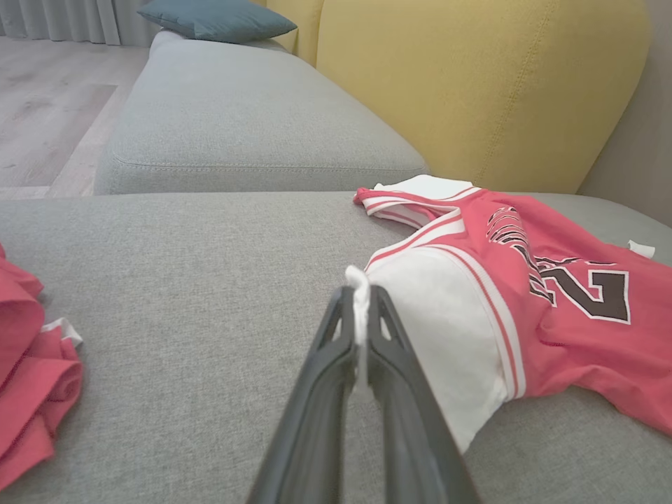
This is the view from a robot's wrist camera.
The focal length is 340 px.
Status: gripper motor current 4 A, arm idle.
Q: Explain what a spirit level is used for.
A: A spirit level is used to check whether a surface is perfectly horizontal or vertical.
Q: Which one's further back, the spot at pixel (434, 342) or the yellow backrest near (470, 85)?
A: The yellow backrest near (470, 85)
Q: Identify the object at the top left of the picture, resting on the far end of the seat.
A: It is a blue-grey cushion.
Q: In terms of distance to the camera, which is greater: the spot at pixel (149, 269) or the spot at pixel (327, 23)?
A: The spot at pixel (327, 23)
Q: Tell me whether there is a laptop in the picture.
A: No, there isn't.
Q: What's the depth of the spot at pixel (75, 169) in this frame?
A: 112.1 cm
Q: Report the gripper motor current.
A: 4 A
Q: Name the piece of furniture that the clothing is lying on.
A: A grey sofa.
